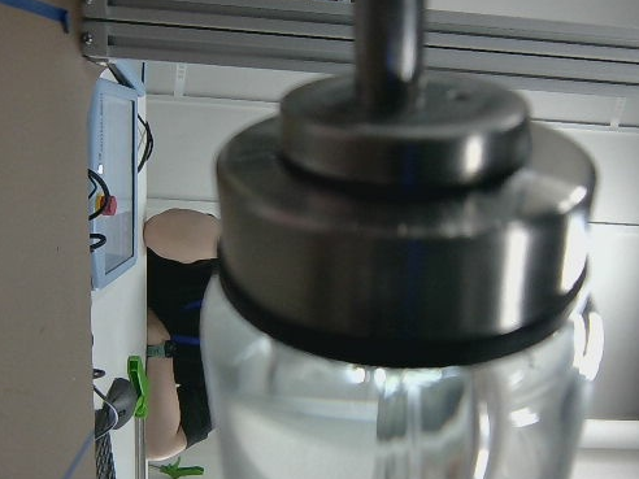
Between the spot at column 92, row 17 and the spot at column 140, row 414, which is at greater depth?
The spot at column 140, row 414.

Between the spot at column 350, row 29 and the spot at column 174, row 408, which is at greater depth?
The spot at column 174, row 408.

Between the spot at column 196, row 53 and the spot at column 109, row 391, which is at greater depth?
The spot at column 109, row 391.

dist the spot at column 350, row 29 to the spot at column 92, row 17?
About 21.6 centimetres.

Along the viewing direction, how far away is the spot at column 494, row 52?
About 53.4 centimetres.

dist the spot at column 174, row 408 to the spot at column 196, row 53?
About 101.3 centimetres.

